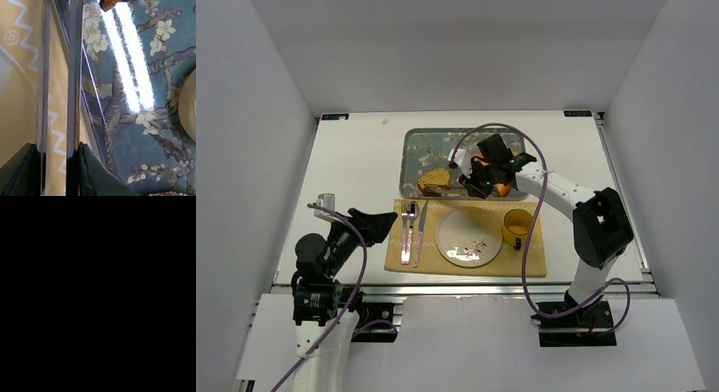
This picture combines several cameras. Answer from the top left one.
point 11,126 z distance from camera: 225 mm.
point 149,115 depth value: 245 mm.
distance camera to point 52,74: 229 mm.
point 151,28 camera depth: 237 mm.
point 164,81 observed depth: 243 mm.
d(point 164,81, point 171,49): 25 mm.
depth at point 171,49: 241 mm.
